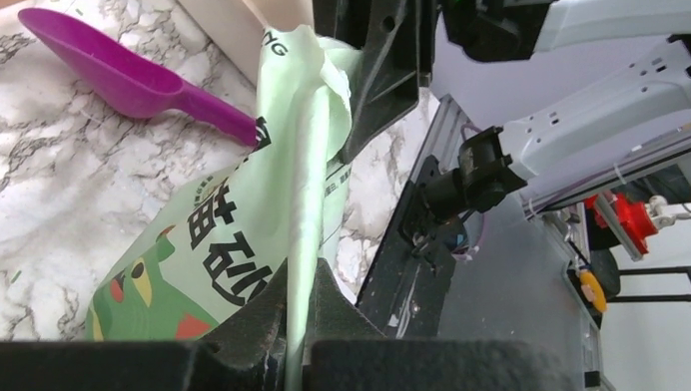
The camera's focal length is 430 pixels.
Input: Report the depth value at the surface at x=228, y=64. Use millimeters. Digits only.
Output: 484
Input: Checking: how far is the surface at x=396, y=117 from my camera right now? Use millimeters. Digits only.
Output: 293
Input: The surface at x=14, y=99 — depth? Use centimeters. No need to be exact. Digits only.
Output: 31
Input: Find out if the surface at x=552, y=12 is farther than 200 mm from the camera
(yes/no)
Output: Yes.
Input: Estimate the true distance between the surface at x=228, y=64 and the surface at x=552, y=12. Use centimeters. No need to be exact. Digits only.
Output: 32
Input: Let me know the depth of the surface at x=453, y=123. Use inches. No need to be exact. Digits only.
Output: 33
